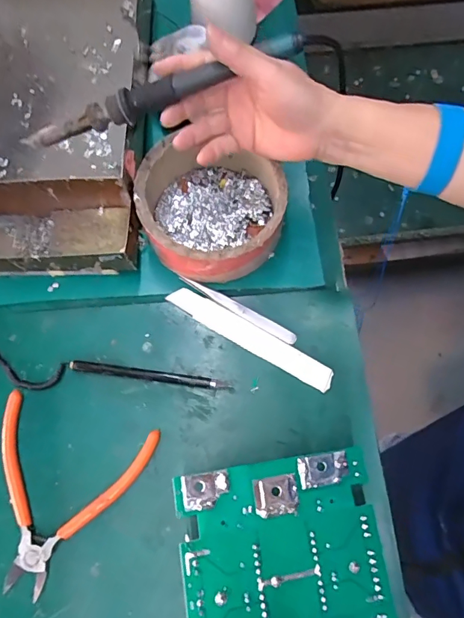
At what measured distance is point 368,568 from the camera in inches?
11.70

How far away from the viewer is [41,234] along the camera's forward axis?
1.311ft

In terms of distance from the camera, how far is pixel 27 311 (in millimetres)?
392

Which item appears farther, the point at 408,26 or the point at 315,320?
the point at 408,26

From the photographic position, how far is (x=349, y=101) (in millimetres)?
314

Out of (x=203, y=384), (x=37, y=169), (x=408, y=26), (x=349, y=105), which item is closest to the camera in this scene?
(x=349, y=105)

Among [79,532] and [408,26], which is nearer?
[79,532]

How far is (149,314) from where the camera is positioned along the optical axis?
15.48 inches

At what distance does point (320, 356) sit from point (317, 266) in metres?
0.083

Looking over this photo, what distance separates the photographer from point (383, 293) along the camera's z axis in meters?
1.162

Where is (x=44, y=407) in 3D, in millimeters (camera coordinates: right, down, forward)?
(-155, 83, 372)

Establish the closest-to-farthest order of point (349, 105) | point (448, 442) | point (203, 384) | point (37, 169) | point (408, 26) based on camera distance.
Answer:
point (349, 105), point (203, 384), point (37, 169), point (448, 442), point (408, 26)

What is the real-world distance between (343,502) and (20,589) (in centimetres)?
25.4

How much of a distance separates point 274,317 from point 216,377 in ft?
0.238

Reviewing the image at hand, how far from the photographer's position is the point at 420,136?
1.055ft

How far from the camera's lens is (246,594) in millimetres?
279

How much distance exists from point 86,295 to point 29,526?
190 mm

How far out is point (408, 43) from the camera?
1.172 metres

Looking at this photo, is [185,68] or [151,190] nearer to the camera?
[185,68]

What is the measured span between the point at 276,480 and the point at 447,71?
123.3 cm

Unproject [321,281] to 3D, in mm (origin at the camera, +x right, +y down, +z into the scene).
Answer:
(81, -24, 398)

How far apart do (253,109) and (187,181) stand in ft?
0.353

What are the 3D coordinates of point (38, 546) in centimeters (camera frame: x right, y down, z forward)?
(-14.7, 18.2, 33.5)
